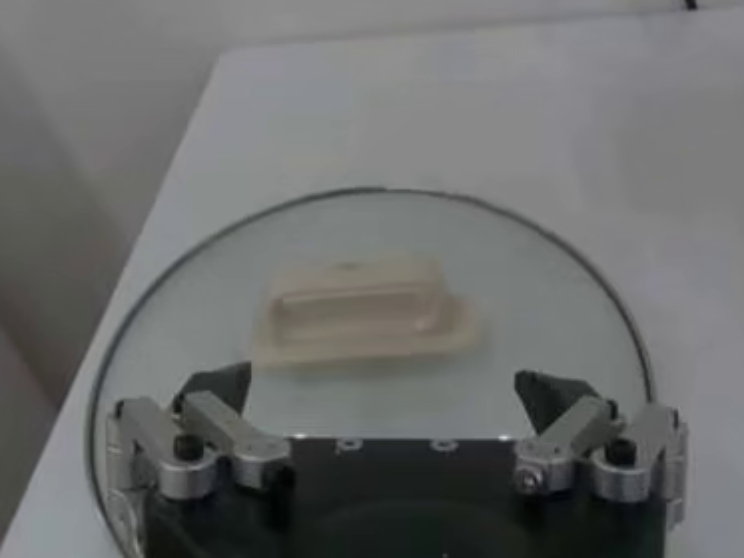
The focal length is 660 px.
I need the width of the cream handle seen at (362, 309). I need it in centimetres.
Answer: 4.7
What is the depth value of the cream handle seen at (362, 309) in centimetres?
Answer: 31.5
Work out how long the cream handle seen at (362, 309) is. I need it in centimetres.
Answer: 10.3
